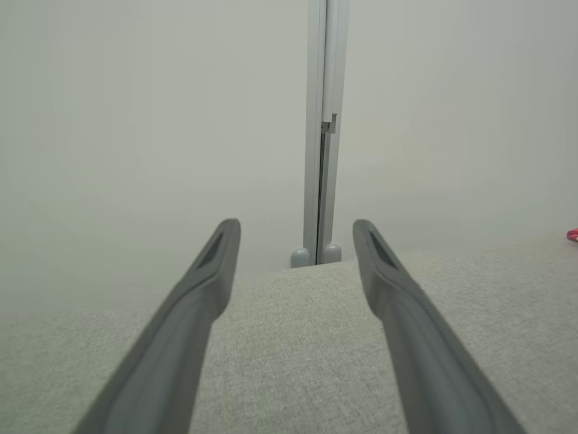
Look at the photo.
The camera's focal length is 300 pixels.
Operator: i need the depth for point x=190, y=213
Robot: 51.2cm
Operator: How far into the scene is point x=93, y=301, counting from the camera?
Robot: 51.6cm
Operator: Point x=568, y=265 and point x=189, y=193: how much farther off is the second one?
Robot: 19.5cm
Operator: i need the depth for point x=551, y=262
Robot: 31.5cm
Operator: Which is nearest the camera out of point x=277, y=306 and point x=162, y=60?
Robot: point x=277, y=306
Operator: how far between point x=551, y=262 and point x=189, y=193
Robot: 51.1cm
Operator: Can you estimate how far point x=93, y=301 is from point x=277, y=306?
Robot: 42.1cm
